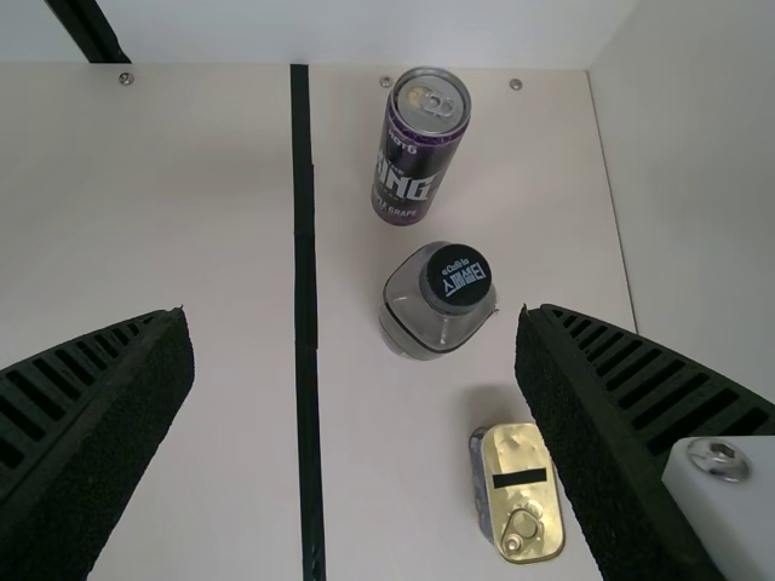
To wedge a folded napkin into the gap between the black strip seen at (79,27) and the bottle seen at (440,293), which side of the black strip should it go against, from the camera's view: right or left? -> right
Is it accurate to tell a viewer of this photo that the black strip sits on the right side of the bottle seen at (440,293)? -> no
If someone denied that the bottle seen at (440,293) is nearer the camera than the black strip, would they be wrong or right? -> wrong
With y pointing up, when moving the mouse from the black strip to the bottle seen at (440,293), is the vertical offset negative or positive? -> negative
